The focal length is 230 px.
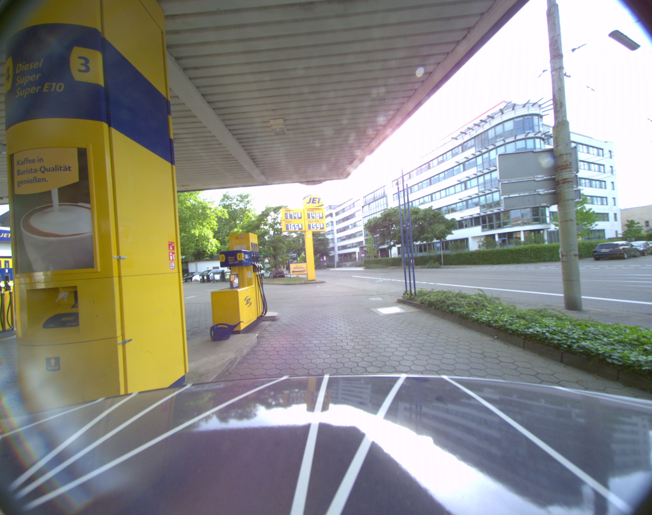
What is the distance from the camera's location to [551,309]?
6.83 meters

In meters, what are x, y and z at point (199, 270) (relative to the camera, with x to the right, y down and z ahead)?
(-20.09, 1.60, 35.88)

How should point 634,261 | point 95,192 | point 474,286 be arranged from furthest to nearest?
point 634,261, point 474,286, point 95,192

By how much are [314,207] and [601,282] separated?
60.2ft

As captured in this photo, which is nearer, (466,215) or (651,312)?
(651,312)

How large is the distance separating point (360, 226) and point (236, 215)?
1370 inches

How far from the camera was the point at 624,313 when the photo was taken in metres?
6.26

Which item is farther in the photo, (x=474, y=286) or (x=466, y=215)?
(x=466, y=215)

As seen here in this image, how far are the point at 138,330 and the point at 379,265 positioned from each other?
39.9 metres

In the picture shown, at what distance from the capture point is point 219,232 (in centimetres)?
6490

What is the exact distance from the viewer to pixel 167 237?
265 cm

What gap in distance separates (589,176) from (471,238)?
90.1ft

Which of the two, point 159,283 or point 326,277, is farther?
point 326,277

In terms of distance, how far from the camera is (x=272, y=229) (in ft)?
85.6

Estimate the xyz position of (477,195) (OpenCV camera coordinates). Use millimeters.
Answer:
(23349, -10136, 35706)

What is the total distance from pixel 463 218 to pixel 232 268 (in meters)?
41.8

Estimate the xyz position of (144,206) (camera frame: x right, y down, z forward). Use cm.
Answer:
(-189, -55, 237)

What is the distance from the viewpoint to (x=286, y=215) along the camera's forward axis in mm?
20238

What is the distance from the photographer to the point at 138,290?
2213mm

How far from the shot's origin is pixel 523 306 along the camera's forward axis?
7.53m

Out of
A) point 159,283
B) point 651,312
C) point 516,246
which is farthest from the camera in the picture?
point 516,246

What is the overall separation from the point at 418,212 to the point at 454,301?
92.6 ft

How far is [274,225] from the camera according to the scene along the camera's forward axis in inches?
1048
